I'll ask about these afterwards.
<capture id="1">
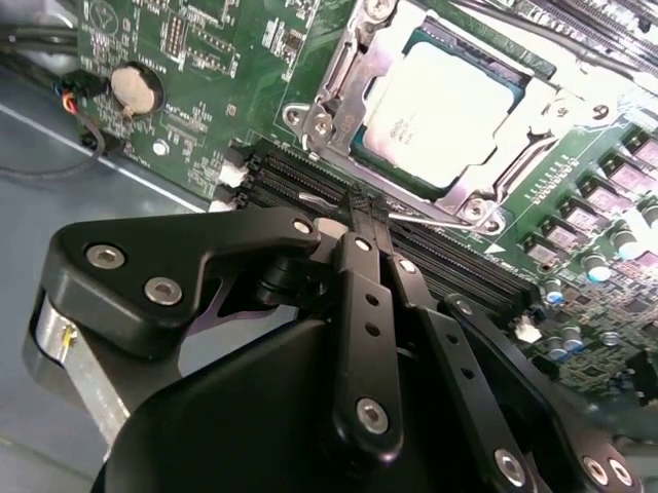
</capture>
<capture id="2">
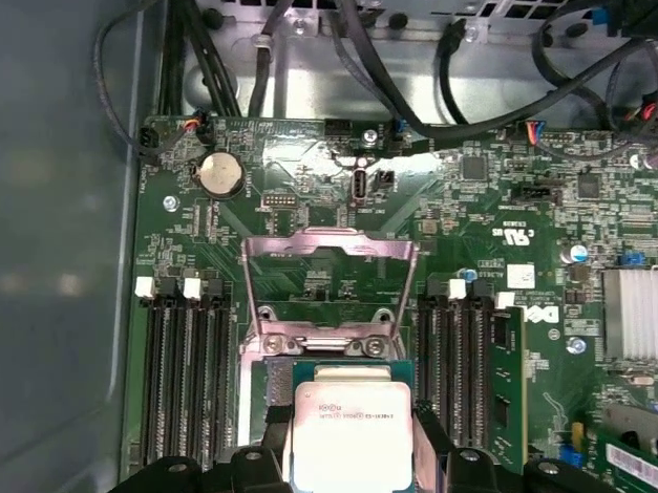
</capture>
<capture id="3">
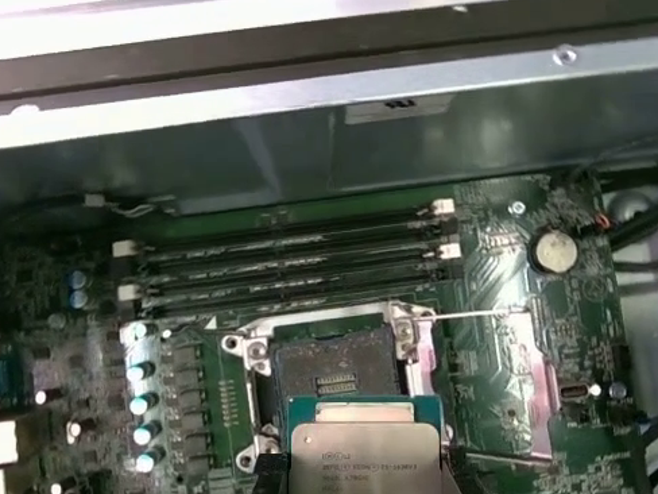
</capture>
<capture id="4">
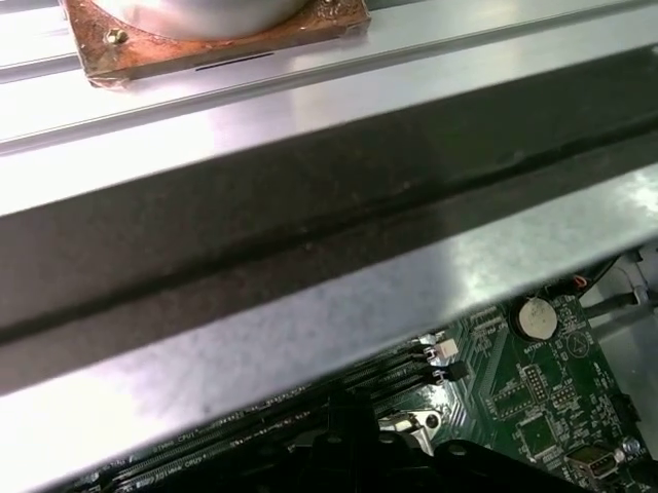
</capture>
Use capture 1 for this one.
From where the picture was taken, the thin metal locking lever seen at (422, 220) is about 0.18 m away.
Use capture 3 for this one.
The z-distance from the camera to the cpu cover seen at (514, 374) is 0.25 m.
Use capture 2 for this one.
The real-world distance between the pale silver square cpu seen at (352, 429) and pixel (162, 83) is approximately 0.19 m.
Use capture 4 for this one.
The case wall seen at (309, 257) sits 0.03 m from the camera.
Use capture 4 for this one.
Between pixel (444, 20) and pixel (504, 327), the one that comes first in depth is pixel (504, 327).
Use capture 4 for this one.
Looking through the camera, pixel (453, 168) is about 0.03 m away.
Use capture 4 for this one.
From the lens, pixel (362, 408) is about 0.13 m away.
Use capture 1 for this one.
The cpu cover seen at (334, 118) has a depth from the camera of 0.15 m.
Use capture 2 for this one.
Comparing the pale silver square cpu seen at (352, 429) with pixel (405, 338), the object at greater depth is pixel (405, 338).
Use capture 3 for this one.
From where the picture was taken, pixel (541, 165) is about 0.26 m away.
